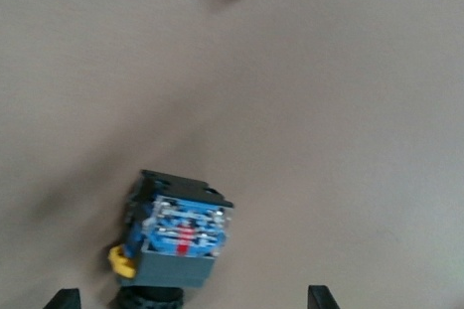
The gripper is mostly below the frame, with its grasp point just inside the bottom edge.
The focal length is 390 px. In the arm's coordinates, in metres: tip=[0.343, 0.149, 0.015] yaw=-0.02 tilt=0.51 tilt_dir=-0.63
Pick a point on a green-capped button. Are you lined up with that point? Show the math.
Green-capped button: pixel (168, 265)
Where the gripper would land: (192, 288)
Error right in the picture ≈ -0.011 m
Error up in the picture ≈ 0.021 m
Picture right, in the arm's axes = (cos(yaw), sin(yaw)) = (cos(-0.02), sin(-0.02)) = (1.000, -0.020)
Picture up, in the arm's axes = (-sin(yaw), cos(yaw)) = (0.020, 1.000)
Move = error right × picture right + error up × picture up = -0.011 × (1.000, -0.020) + 0.021 × (0.020, 1.000) = (-0.011, 0.021) m
Goal = tip + move = (0.343, 0.149) + (-0.011, 0.021) = (0.332, 0.170) m
Distance to move = √((-0.011)² + 0.021²) = 0.024 m
Lined up (within 0.02 m)? 0.024 ≥ 0.02, so no
